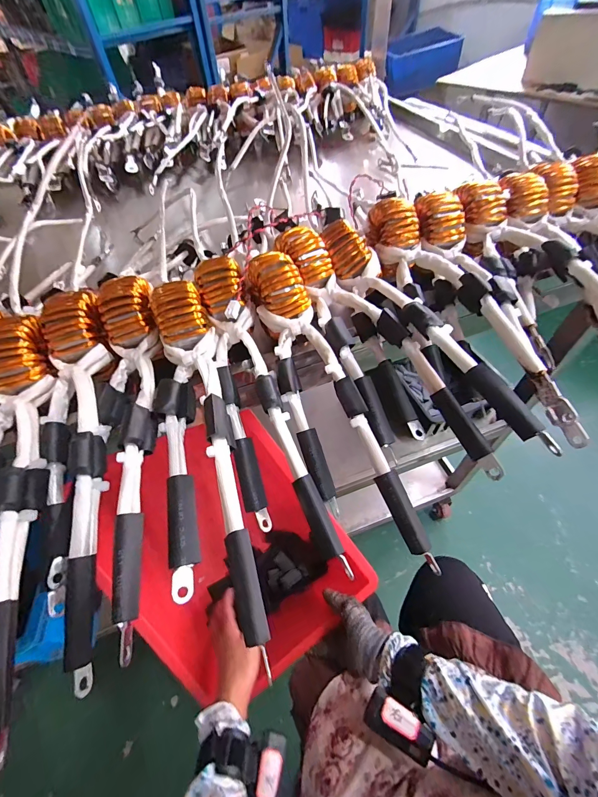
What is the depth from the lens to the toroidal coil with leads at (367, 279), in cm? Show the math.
Edge pixels: (328, 223), (555, 454)
True span parallel to the image plane ≈ 28.6 cm
Span in pixels = √((555 - 328)² + (454 - 223)²) = 324 px
Focal length ≈ 330 px
Distance from the camera = focal length · true span / span in pixels = 330 · 28.6 / 324 = 29.1 cm
